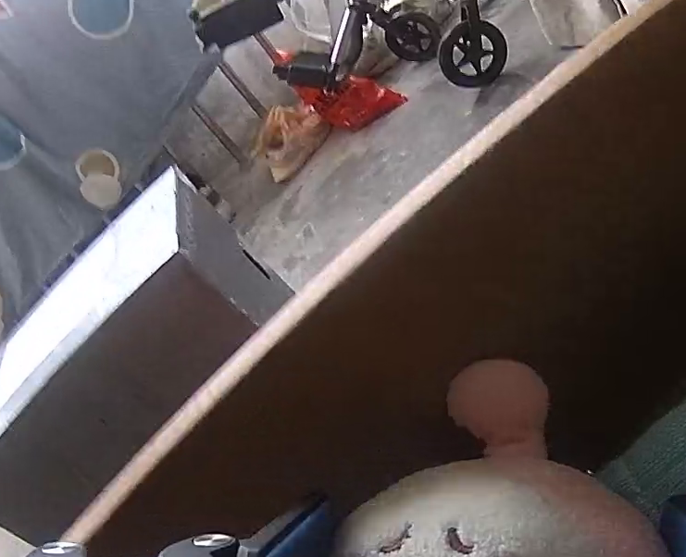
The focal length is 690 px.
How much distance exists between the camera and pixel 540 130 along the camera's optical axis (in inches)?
7.22

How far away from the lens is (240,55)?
7.230ft

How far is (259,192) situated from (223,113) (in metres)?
0.36

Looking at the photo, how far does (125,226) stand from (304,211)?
26.23 inches

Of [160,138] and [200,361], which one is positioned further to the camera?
[160,138]

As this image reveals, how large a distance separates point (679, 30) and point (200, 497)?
0.644ft

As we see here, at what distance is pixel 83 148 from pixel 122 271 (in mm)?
1203

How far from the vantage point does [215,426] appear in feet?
0.58

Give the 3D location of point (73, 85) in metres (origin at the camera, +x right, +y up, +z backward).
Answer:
(-0.876, 0.612, -2.035)

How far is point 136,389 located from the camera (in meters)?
1.04

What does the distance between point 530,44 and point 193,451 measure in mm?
1640

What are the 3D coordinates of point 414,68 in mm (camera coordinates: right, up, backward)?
(192, 624, -1997)

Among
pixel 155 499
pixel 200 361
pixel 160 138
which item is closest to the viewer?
pixel 155 499

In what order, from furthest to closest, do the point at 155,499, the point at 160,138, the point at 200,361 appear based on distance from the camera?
the point at 160,138
the point at 200,361
the point at 155,499

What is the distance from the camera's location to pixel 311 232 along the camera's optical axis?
1702 millimetres

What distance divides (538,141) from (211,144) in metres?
2.23

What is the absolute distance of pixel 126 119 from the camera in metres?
2.13

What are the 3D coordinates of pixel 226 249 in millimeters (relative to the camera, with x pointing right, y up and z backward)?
(-200, 51, -1175)

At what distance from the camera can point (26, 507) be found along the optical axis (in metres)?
1.06

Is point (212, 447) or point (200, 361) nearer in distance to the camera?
point (212, 447)

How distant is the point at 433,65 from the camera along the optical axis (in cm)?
192.4

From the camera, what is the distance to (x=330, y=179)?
1.85 m
